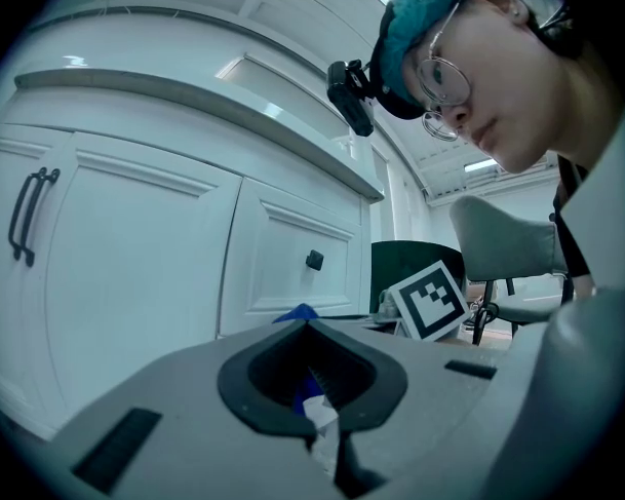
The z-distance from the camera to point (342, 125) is 1683mm.
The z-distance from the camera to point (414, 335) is 118mm.
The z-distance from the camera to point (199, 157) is 168mm.
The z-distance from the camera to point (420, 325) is 120mm.
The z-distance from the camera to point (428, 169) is 2689mm.
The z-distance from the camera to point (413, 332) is 120mm.
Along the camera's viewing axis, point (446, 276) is 130mm out.
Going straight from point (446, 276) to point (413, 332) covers 66mm.
